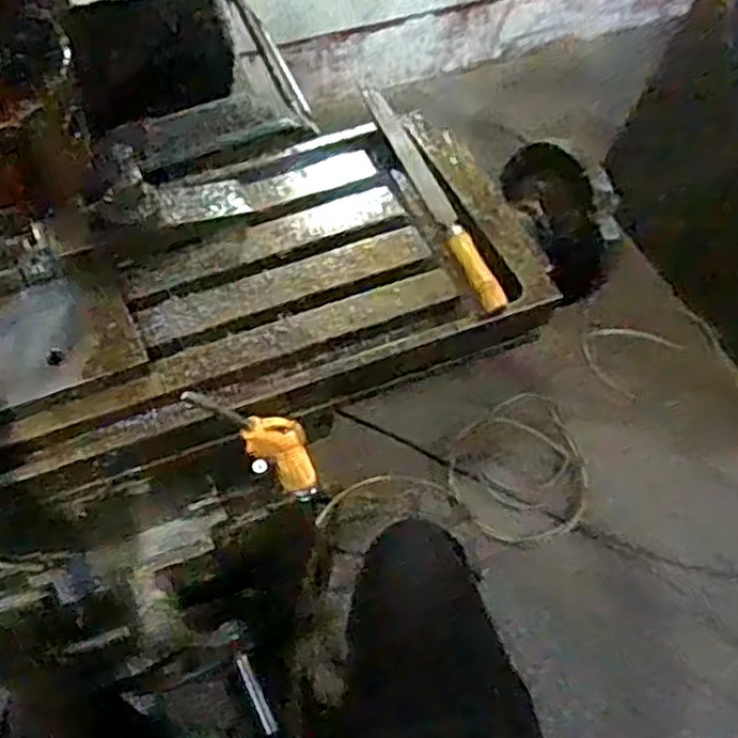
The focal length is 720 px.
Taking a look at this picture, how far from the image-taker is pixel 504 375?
1.583 m

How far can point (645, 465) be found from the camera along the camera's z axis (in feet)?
5.170

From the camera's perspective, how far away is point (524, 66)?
91.22 inches

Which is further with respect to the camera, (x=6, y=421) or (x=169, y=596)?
(x=169, y=596)

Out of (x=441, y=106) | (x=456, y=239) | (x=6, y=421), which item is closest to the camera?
(x=6, y=421)

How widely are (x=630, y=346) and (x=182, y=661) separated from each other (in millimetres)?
1200

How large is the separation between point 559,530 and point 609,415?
25.7cm

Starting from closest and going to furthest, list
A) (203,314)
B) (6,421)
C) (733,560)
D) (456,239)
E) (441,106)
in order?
(6,421)
(203,314)
(456,239)
(733,560)
(441,106)

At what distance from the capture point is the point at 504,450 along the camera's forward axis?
156.5 centimetres

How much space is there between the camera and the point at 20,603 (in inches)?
23.92

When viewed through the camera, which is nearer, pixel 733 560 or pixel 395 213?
pixel 395 213

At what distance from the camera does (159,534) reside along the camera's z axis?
0.638 meters

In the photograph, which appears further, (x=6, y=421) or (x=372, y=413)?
(x=372, y=413)

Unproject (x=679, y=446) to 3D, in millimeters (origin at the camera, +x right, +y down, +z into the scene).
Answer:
(575, 170, 1551)

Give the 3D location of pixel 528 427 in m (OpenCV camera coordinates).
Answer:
(0.305, 0.136, 1.579)

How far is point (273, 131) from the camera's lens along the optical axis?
672mm

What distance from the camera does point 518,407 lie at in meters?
1.583

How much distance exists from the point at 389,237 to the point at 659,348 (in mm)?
1034

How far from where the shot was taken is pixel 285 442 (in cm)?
55.1

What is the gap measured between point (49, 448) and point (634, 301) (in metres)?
1.285

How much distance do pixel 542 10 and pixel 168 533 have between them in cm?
205.8

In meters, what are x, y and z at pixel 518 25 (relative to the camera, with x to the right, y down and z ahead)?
(0.364, -0.911, 2.242)

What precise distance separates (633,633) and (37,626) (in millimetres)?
1171
